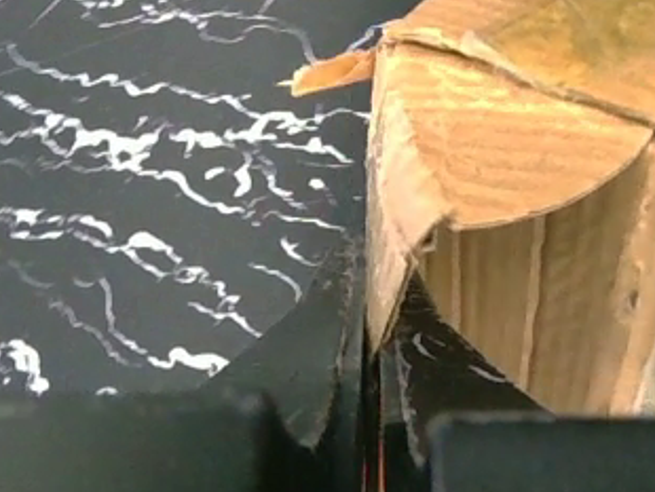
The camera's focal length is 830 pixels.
- Could you estimate how far the spot at pixel [153, 229] is from the camera?
- Approx. 505 millimetres
- is the spot at pixel [516, 9] more distant from the lens than the spot at pixel [214, 303]
Answer yes or no.
- No
- distance from camera to the spot at pixel [153, 277]?
- Approx. 506 millimetres
- If you stretched a string from the spot at pixel [552, 134] straight to the spot at pixel [516, 9], how long would it be?
- Approx. 31 millimetres
- Is it the case that the spot at pixel [442, 357] is closer to the camera than the spot at pixel [330, 96]? Answer yes or no.
- Yes
